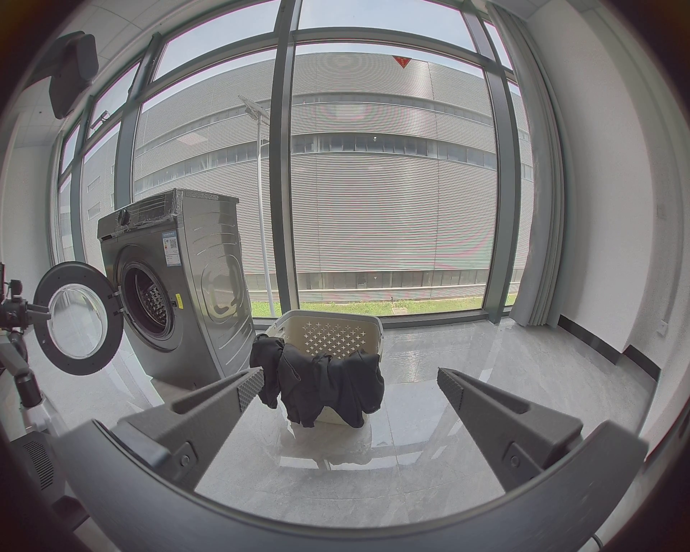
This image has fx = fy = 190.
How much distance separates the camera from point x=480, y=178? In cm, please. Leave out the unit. 101.7
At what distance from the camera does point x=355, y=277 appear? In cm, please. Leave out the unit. 119.3
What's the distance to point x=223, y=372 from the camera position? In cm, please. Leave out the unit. 61.9
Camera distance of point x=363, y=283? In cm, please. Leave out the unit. 120.6
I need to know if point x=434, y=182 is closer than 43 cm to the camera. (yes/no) no
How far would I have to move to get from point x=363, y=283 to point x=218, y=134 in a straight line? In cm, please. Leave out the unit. 138.1
